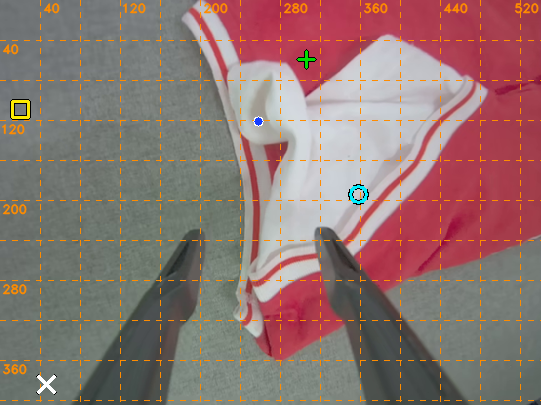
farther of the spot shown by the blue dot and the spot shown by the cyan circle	the spot shown by the cyan circle
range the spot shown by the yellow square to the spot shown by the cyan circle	19cm
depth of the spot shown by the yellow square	13cm
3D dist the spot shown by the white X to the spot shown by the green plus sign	22cm
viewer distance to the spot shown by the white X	14cm
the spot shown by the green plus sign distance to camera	15cm
